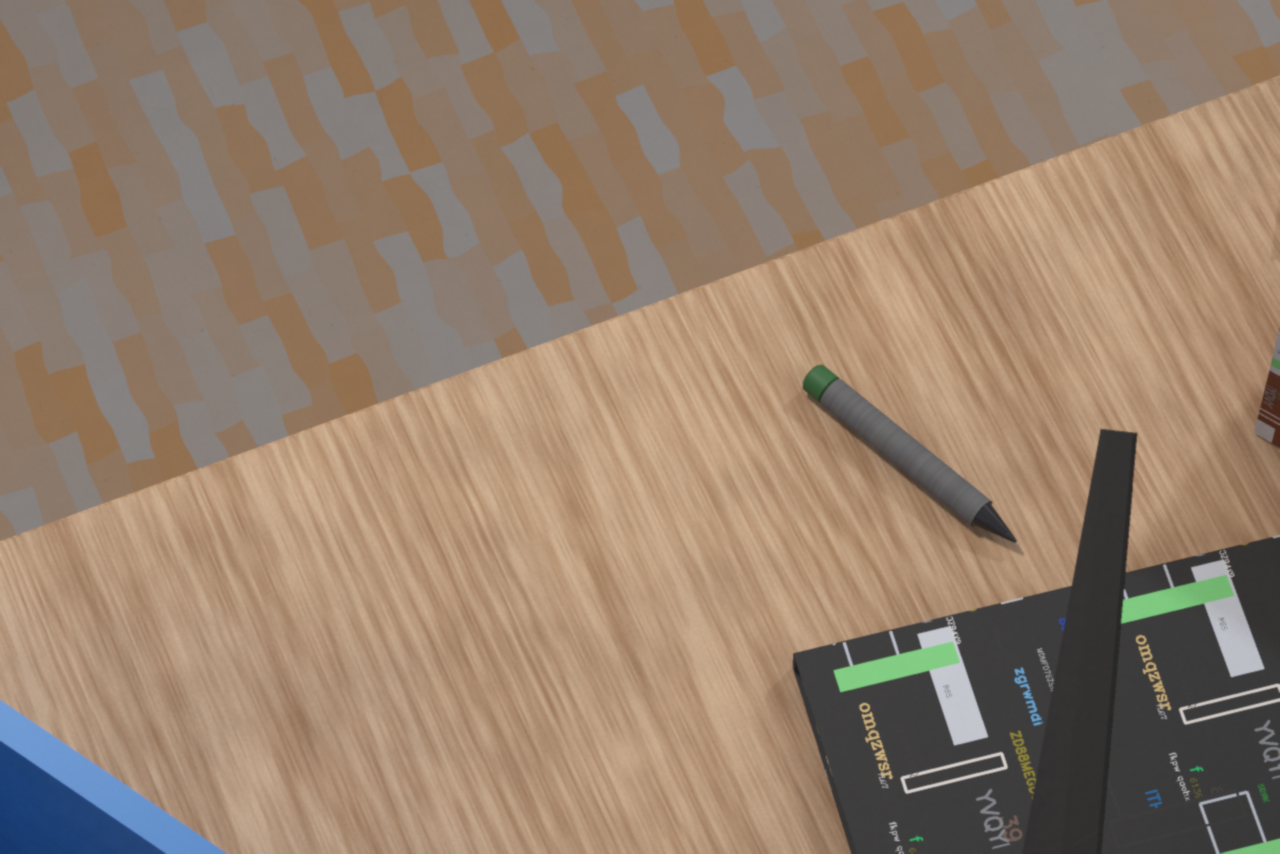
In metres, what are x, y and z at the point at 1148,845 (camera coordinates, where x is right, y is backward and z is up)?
(0.152, -1.368, -0.125)

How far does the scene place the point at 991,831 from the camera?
137.1 cm

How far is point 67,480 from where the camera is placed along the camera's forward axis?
2481mm

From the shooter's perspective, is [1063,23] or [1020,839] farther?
[1063,23]

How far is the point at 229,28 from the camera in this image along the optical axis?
2.623 meters

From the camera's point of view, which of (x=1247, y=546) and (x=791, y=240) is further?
(x=791, y=240)

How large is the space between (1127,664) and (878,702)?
0.078 meters

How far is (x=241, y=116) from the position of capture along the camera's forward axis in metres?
2.594

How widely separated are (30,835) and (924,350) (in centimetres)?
35.6

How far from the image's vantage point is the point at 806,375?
1.449m

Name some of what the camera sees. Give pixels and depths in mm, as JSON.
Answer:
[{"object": "pen", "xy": [904, 451], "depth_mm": 1435}]

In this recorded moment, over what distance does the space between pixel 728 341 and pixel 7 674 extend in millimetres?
253

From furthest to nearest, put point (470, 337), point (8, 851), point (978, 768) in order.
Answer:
point (470, 337) → point (978, 768) → point (8, 851)

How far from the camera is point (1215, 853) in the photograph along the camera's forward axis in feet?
4.485

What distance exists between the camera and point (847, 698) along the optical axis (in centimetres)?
139.2

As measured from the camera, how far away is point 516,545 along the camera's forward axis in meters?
1.430

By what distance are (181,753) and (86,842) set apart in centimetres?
16.2

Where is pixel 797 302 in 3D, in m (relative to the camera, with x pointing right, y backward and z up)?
(0.051, -1.472, 0.040)
